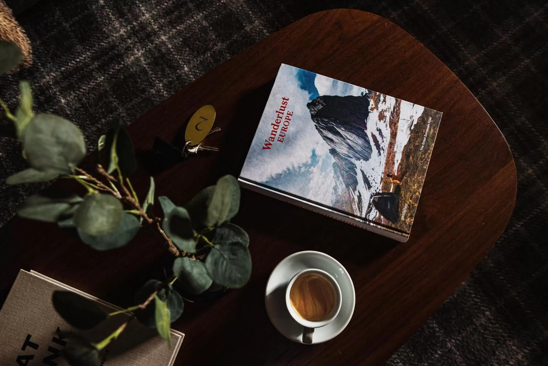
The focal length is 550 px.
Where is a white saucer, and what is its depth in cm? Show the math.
Position in the image: (280, 295)
Opposite edges: (264, 294), (354, 297)
Size in pixels = √((354 − 264)² + (297 − 294)²) = 90 px
True size ≈ 14.4 cm
Distance = focal length × true size ÷ size in pixels = 550 × 14.4 ÷ 90 = 88.0 cm
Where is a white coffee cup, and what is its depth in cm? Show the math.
Position in the image: (309, 323)
Opposite edges: (307, 343), (320, 269)
Size in pixels = √((320 − 307)² + (343 − 269)²) = 75 px
True size ≈ 11.4 cm
Distance = focal length × true size ÷ size in pixels = 550 × 11.4 ÷ 75 = 83.6 cm
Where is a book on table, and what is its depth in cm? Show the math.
Position in the image: (342, 151)
Opposite edges: (260, 123), (424, 177)
Size in pixels = √((424 − 260)² + (177 − 123)²) = 173 px
True size ≈ 29.5 cm
Distance = focal length × true size ÷ size in pixels = 550 × 29.5 ÷ 173 = 93.8 cm
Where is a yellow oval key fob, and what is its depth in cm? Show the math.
Position in the image: (200, 125)
Opposite edges: (188, 144), (211, 105)
Size in pixels = √((211 − 188)² + (144 − 105)²) = 45 px
True size ≈ 7.9 cm
Distance = focal length × true size ÷ size in pixels = 550 × 7.9 ÷ 45 = 96.6 cm
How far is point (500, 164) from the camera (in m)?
0.965
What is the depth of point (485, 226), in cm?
94.4
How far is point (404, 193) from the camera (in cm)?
92.3
